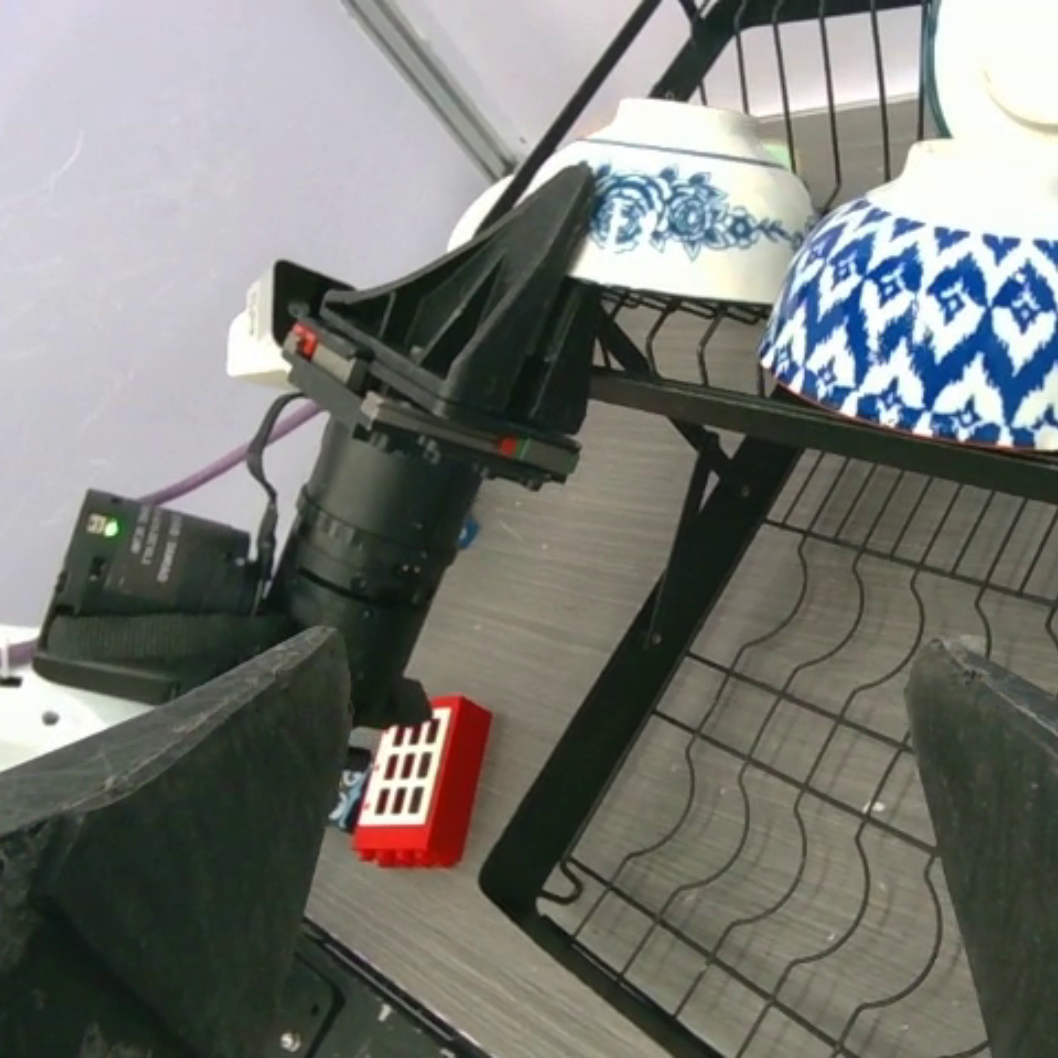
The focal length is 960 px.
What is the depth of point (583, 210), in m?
0.290
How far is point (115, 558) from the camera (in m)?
0.303
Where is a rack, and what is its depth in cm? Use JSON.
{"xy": [713, 865], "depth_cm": 48.1}
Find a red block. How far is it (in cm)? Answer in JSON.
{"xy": [426, 765], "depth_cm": 58.3}
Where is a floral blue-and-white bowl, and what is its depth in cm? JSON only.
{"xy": [977, 325], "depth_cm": 21.2}
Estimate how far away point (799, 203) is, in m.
0.306
